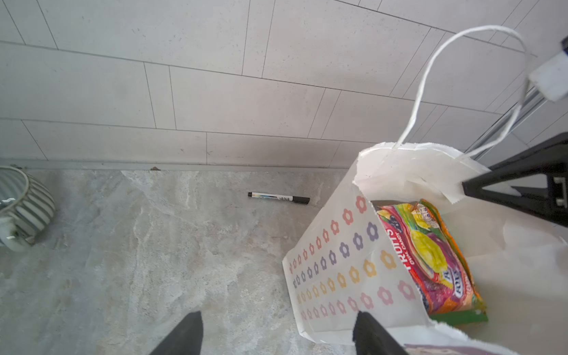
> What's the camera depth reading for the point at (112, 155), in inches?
Depth: 19.4 inches.
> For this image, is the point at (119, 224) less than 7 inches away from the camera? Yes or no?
no
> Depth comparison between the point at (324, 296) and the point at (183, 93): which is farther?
The point at (183, 93) sits farther back.
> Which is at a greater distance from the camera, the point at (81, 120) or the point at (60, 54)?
The farther one is the point at (81, 120).
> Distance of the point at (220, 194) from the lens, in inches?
I'd say 19.1 inches.
